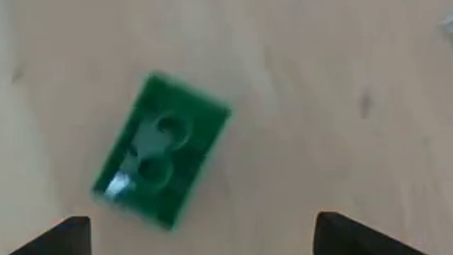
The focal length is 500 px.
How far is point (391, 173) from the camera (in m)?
0.19
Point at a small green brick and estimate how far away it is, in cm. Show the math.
Pixel: (175, 122)
Edges: (132, 209), (191, 90)
Span in pixels = sqrt((191 - 132)**2 + (209 - 90)**2) = 133 px
True span ~ 4.5 cm
Depth = focal length * true span / span in pixels = 500 * 4.5 / 133 = 16.9 cm
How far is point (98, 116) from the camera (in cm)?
19.5
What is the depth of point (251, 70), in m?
0.19
